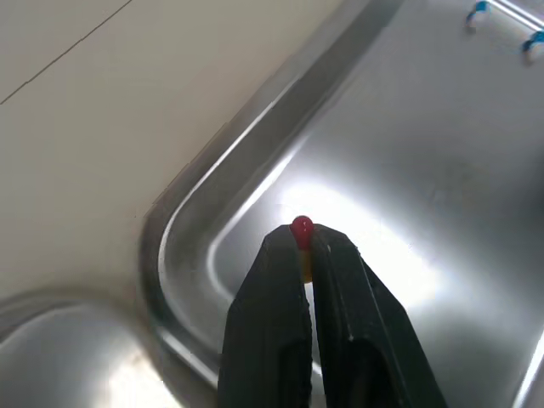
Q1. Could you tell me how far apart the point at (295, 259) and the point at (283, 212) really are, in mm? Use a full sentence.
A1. The actual distance between the point at (295, 259) and the point at (283, 212) is close to 97 mm.

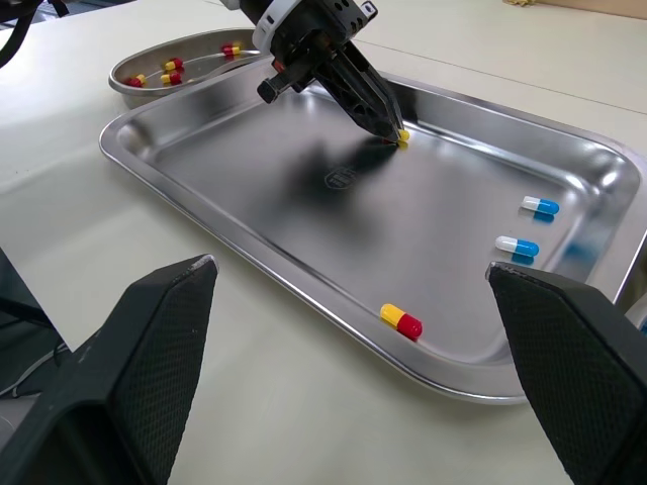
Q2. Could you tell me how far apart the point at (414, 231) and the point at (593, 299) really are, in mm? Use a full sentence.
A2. The actual distance between the point at (414, 231) and the point at (593, 299) is close to 152 mm.

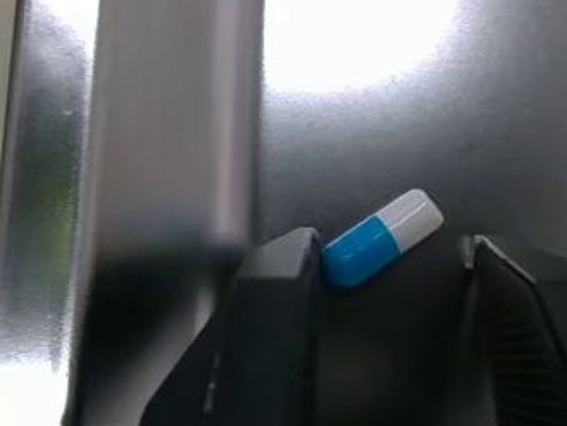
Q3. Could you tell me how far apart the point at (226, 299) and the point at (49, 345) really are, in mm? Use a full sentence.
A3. The actual distance between the point at (226, 299) and the point at (49, 345) is close to 19 mm.

